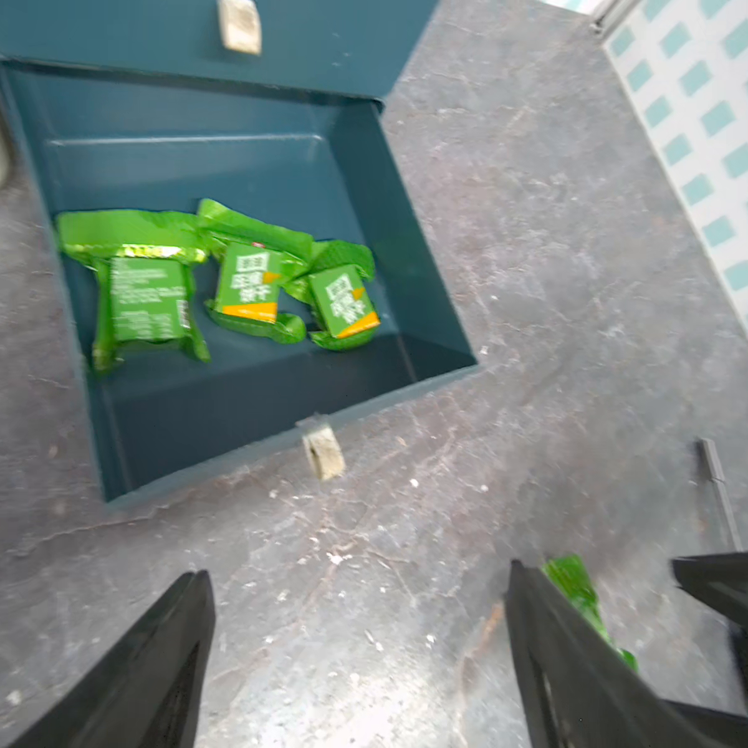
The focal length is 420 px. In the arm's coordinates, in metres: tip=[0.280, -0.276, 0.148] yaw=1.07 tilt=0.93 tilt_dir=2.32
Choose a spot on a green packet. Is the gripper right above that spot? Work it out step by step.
Green packet: pixel (145, 289)
Going straight down, the gripper lands at: (249, 571)
Error right in the picture ≈ -0.068 m
Error up in the picture ≈ 0.127 m
Picture right, in the arm's axes = (cos(yaw), sin(yaw)) = (cos(1.07), sin(1.07)) = (0.480, 0.877)
Picture up, in the arm's axes = (-sin(yaw), cos(yaw)) = (-0.877, 0.480)
Move = error right × picture right + error up × picture up = -0.068 × (0.480, 0.877) + 0.127 × (-0.877, 0.480) = (-0.144, 0.001) m
New position = tip + move = (0.280, -0.276) + (-0.144, 0.001) = (0.136, -0.275) m
Length of the move = √((-0.144)² + 0.001²) = 0.144 m
Lined up (within 0.02 m)? 0.144 ≥ 0.02, so no
